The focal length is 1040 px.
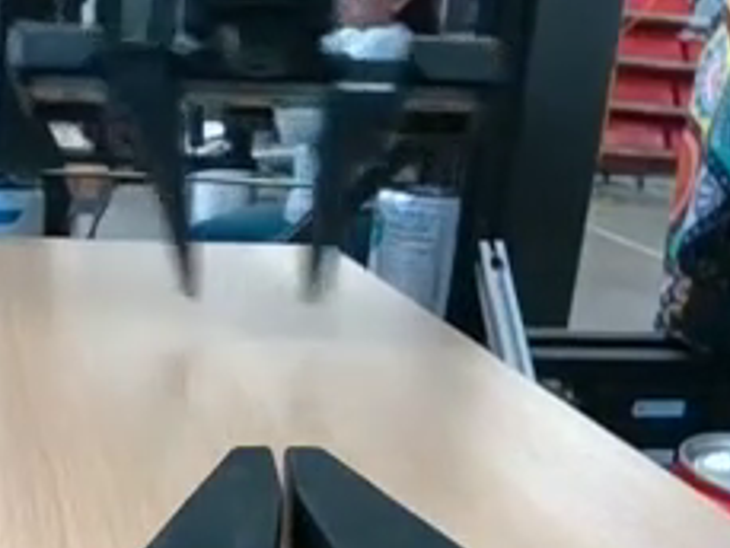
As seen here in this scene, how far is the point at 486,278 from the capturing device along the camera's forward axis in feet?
2.650

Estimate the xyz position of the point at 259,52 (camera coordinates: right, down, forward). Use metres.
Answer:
(-0.041, -0.083, 0.390)

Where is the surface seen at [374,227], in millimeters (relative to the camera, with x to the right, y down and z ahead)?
(4, -32, 738)

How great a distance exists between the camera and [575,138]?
3.735 m

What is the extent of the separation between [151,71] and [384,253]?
368 millimetres

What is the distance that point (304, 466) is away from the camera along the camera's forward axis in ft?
0.327

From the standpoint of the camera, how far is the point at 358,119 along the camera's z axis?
389 mm

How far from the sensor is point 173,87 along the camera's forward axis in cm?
38.1

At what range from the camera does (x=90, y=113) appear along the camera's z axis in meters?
0.406

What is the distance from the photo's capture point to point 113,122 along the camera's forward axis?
1.278 ft

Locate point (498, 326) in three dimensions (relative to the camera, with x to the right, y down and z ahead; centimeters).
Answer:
(9.5, 4.0, 79.1)

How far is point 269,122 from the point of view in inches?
16.47

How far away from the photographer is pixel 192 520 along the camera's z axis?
0.273 feet
